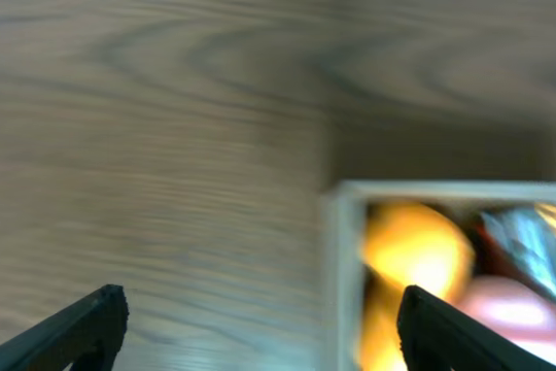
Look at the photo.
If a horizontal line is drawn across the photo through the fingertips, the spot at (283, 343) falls below it.
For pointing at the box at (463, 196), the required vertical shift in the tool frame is down.
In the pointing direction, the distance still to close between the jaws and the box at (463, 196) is 17.6 centimeters.
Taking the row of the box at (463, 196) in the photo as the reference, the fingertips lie below it.
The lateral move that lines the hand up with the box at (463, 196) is 17.4 centimeters to the right.
